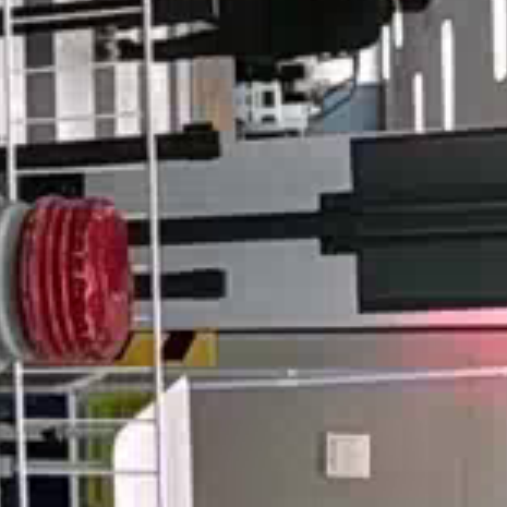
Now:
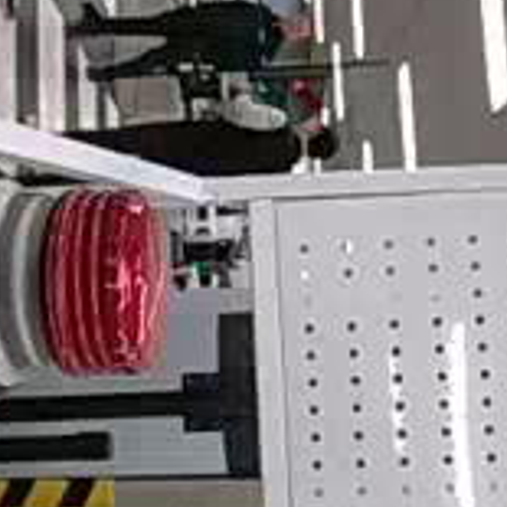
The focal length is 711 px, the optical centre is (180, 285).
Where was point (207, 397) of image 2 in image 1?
[347, 218]
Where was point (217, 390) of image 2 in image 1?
[359, 210]
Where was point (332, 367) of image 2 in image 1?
out of view
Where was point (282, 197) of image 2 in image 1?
out of view
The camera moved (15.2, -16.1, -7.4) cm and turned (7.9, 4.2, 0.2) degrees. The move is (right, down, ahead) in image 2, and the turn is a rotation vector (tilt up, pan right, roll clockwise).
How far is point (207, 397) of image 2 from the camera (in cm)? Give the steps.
Same point in image 1: (347, 218)
Lens distortion: small
With the camera's turn undone = (347, 218) rotated by (-7.9, -4.2, -0.2) degrees = (292, 316)
Parallax in x = 292 − 207 = 85 px
Pixels from centre = 292 − 180 = 112 px
Depth = (focal length × move right − pixels from centre × move ahead) / parallax = (711 × 15.2 − 112 × (-7.4)) / 85 = (10807.2 − (-828.8)) / 85 = 11636 / 85 = 136.9 cm
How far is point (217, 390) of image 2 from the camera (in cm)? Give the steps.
Same point in image 1: (359, 210)
Lens distortion: small
With the camera's turn undone = (359, 210) rotated by (-7.9, -4.2, -0.2) degrees = (304, 308)
Parallax in x = 304 − 217 = 87 px
Pixels from centre = 304 − 180 = 124 px
Depth = (focal length × move right − pixels from centre × move ahead) / parallax = (711 × 15.2 − 124 × (-7.4)) / 87 = (10807.2 − (-917.6)) / 87 = 11724.8 / 87 = 134.8 cm
